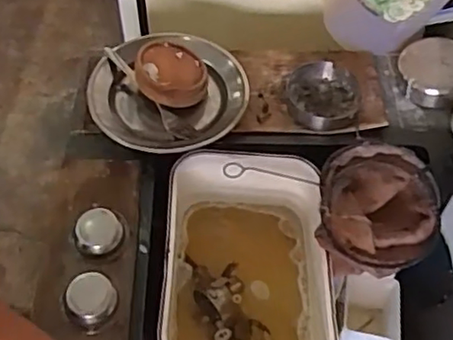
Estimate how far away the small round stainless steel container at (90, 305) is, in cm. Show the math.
Endpoints: (90, 271), (90, 331)
Real size ~ 6.6 cm
Size in the image = 331 - 271 = 60 px
Focal length ~ 610 px
Distance = focal length * real size / size in the image = 610 * 6.6 / 60 = 67.1 cm
